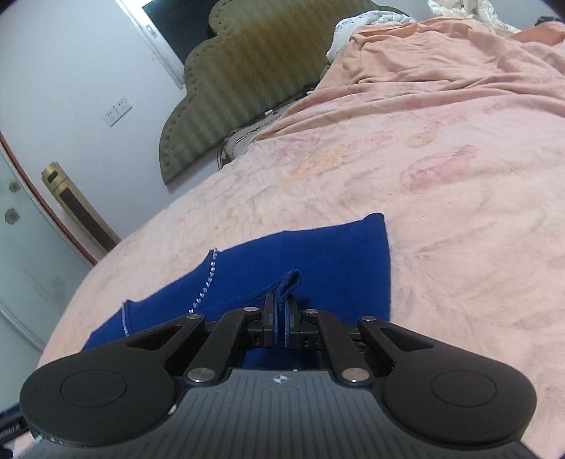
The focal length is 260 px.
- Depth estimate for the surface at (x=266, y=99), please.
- 51.3 in
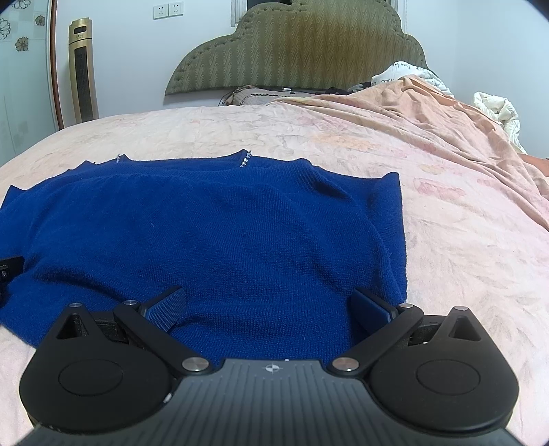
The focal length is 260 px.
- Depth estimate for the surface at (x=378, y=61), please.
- 51.9 in
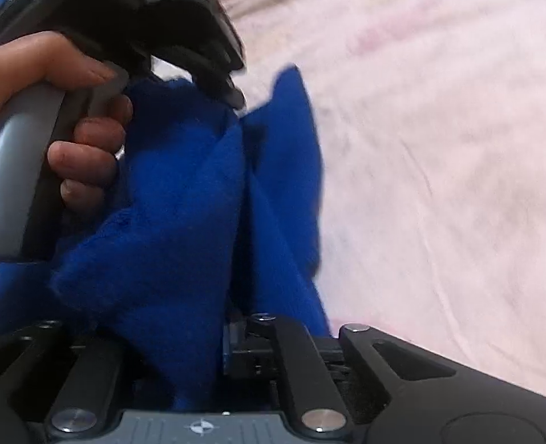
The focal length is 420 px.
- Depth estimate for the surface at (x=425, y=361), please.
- 3.0 in
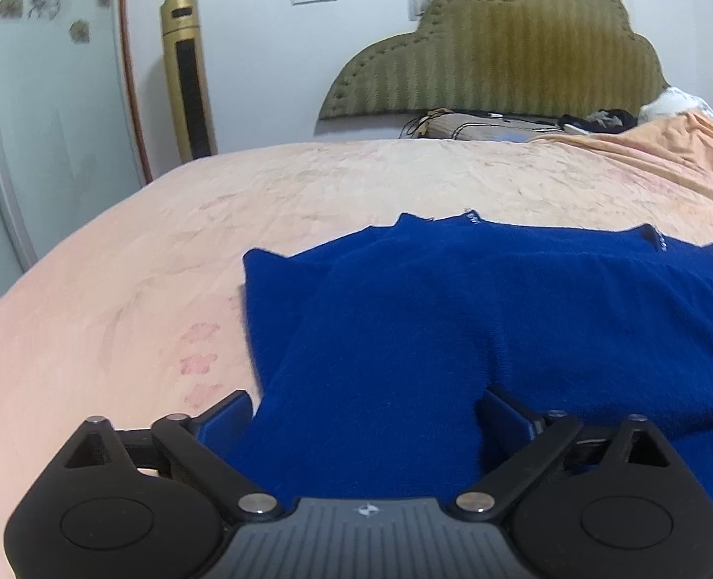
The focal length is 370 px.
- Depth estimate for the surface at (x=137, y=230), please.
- 13.4 in
